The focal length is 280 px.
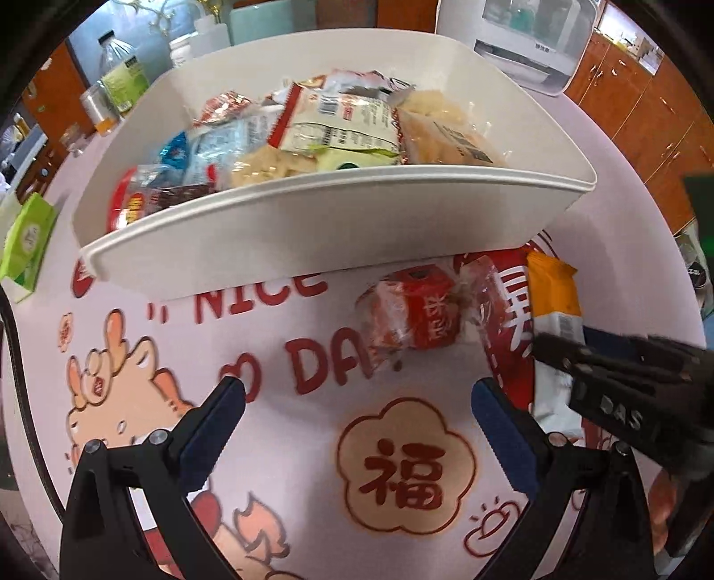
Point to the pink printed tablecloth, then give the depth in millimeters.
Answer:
(393, 468), 132 millimeters

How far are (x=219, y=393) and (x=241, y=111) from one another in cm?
23.2

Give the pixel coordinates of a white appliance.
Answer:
(527, 40)

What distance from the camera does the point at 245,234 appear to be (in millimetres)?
111

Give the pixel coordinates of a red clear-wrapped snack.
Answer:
(415, 308)

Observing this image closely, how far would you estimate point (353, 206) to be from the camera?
4.18 inches

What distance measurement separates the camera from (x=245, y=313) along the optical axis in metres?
0.161

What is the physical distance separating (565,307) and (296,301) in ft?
0.576

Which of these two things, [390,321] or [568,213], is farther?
[568,213]

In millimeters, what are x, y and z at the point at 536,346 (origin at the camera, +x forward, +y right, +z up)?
(146, 115, -28)

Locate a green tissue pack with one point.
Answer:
(25,241)

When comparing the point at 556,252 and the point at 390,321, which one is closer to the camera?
the point at 390,321

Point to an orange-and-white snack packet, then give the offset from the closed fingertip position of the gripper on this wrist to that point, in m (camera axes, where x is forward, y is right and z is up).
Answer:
[553,320], offset (0.011, 0.126, 0.023)

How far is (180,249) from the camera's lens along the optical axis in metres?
0.107

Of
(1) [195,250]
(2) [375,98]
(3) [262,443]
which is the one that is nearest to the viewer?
(1) [195,250]

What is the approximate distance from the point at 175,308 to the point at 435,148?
7.98 inches

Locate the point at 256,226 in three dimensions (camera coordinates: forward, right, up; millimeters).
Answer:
(106, -41, 32)

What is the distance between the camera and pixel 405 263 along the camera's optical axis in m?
0.173

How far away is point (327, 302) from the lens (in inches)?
6.48

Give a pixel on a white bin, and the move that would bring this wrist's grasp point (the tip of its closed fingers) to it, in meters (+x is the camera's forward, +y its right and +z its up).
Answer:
[339,223], offset (-0.013, -0.007, 0.069)

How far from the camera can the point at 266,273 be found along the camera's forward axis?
0.154 m

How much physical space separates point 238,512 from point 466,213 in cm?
21.1

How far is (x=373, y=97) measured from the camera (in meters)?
0.162
